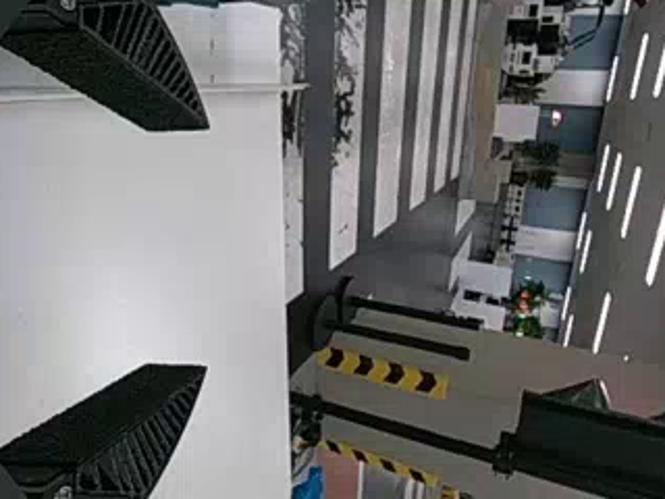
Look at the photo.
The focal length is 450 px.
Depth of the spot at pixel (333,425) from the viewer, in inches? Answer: 112.1 inches
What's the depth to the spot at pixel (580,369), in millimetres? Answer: 2595 millimetres
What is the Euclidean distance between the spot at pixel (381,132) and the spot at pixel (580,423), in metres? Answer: 2.246 metres
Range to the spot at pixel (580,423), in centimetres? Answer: 152.5 centimetres
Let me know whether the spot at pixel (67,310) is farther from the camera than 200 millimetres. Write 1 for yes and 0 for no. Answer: 1
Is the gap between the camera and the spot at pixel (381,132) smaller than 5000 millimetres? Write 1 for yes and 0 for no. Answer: 1
